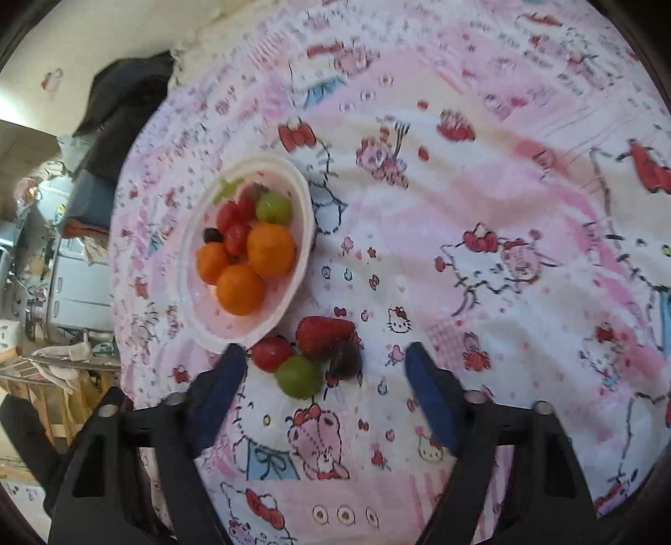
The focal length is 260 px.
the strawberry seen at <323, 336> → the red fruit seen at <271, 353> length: 47 millimeters
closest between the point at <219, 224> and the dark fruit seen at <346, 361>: The dark fruit seen at <346, 361>
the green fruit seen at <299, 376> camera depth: 163 millimeters
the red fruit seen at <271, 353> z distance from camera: 185 millimeters
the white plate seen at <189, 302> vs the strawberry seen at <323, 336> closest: The strawberry
